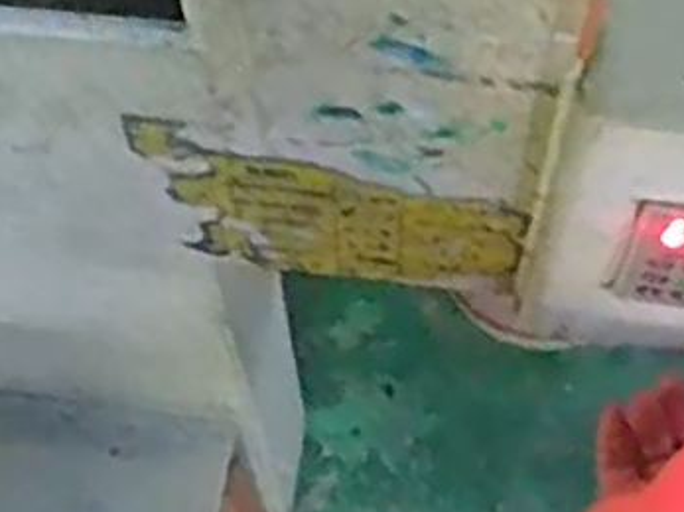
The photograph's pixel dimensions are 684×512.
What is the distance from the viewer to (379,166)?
21.42 inches

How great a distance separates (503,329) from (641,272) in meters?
0.94

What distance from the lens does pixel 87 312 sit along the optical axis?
78.6 centimetres

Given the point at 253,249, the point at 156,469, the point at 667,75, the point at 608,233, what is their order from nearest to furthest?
the point at 667,75
the point at 608,233
the point at 253,249
the point at 156,469

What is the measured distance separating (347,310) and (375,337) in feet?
0.15

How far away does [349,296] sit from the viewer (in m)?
1.53

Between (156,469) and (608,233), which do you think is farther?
(156,469)

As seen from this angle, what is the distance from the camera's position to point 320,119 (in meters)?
0.51

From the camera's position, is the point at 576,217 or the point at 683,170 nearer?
the point at 683,170

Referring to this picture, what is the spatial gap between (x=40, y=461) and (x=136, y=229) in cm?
33.3

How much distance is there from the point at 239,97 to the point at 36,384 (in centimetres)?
47.1

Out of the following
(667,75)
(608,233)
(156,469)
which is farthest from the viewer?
(156,469)

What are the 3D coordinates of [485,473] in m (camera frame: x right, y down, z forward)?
(0.161, 0.244, 1.432)

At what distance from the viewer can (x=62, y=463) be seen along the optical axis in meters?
0.91

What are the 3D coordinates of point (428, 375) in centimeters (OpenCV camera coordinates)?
(10.2, 14.0, 150.4)

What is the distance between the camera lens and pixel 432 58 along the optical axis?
0.47 meters

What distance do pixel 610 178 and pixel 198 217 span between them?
0.21m

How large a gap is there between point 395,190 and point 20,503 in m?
0.47

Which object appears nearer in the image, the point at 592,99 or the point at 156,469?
the point at 592,99

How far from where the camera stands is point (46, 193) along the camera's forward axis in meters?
0.62

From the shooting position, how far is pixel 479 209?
1.846 feet

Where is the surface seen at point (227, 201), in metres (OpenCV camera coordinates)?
(-0.052, -0.025, 0.585)

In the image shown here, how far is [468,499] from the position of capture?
1.42 metres
